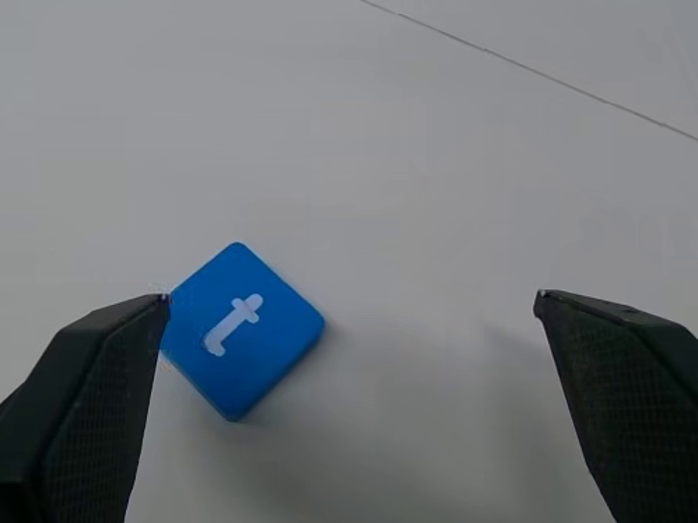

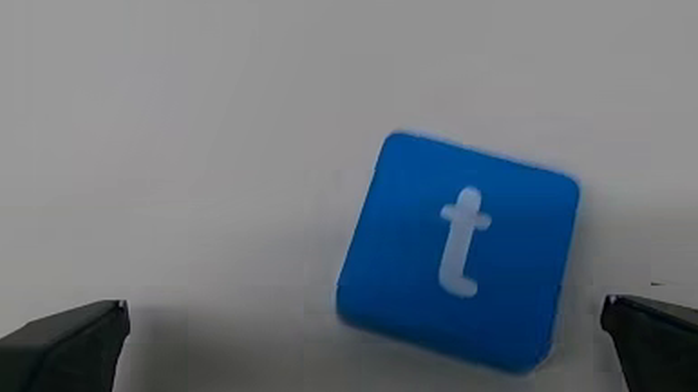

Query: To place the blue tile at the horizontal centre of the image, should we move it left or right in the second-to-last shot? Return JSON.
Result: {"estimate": "right"}
